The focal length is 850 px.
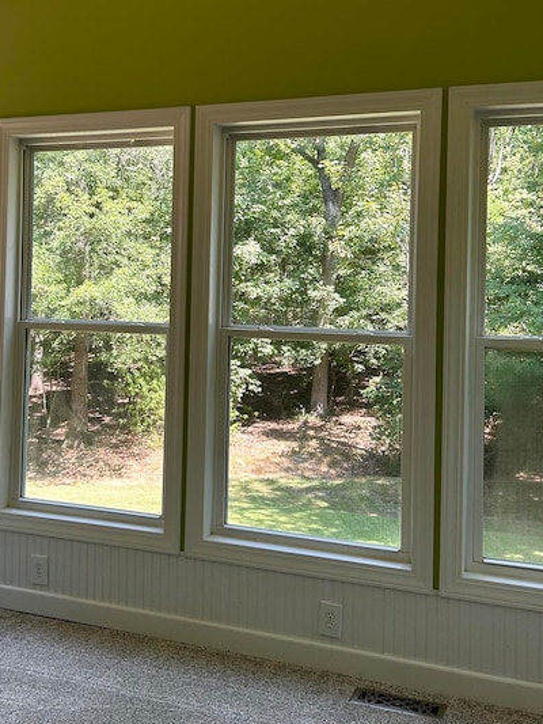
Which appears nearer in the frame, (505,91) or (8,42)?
(505,91)

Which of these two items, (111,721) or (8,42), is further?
(8,42)

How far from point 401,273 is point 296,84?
851 millimetres

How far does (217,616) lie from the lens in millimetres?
3569

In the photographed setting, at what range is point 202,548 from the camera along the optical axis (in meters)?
3.56

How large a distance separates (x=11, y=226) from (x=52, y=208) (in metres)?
0.21

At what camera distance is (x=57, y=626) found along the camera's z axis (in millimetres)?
3713

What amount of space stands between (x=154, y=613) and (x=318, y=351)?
1309mm

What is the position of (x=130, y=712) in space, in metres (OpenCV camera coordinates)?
(-0.49, 1.19, 3.01)

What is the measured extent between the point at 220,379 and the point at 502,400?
1.12m

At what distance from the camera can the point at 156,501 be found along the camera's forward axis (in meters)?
3.73

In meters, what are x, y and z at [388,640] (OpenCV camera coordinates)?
(0.44, 1.04, 3.35)

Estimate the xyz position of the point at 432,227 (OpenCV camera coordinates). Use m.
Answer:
(0.60, -0.50, 3.15)

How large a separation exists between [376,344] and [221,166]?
98 centimetres

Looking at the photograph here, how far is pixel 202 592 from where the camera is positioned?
3.59 meters

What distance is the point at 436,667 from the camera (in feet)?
10.8

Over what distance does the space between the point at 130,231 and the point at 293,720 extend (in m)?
2.02

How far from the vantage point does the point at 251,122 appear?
3370 mm

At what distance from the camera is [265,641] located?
3.50 meters

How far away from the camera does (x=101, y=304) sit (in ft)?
12.3
